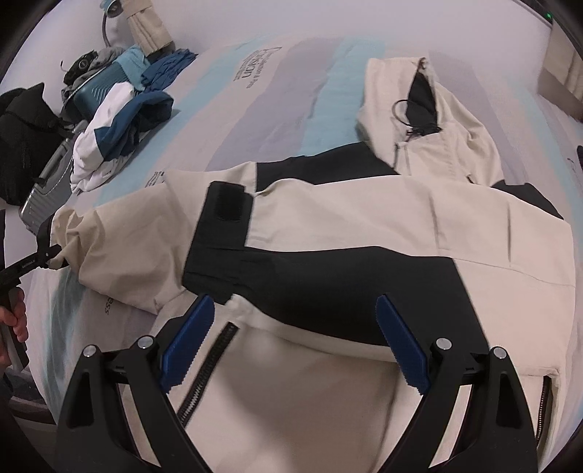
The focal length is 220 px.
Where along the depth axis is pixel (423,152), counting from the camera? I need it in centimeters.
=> 23.6 centimeters
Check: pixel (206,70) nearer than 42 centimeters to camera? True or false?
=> false
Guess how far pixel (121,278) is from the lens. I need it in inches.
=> 8.1 inches
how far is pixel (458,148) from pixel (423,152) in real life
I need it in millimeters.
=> 83 millimeters
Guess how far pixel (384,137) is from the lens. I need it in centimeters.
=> 24.4 centimeters
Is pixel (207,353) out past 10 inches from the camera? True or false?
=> false
